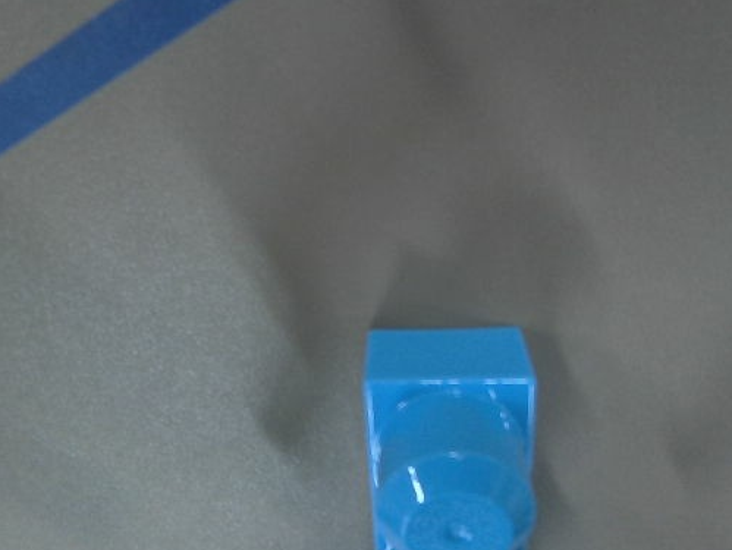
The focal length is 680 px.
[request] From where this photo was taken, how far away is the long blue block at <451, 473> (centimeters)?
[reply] Depth: 11.3 centimetres.
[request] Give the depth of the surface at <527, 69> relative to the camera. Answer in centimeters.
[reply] About 11.9 centimetres.
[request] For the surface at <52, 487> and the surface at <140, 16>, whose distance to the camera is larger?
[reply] The surface at <52, 487> is the farther one.
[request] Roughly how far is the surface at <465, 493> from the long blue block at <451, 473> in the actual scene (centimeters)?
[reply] About 0.4 centimetres.
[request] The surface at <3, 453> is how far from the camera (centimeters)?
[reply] Roughly 16.8 centimetres.
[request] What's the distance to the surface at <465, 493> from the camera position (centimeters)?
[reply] It's 11.1 centimetres away.
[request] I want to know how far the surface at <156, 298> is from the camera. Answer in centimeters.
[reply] Around 14.5 centimetres.
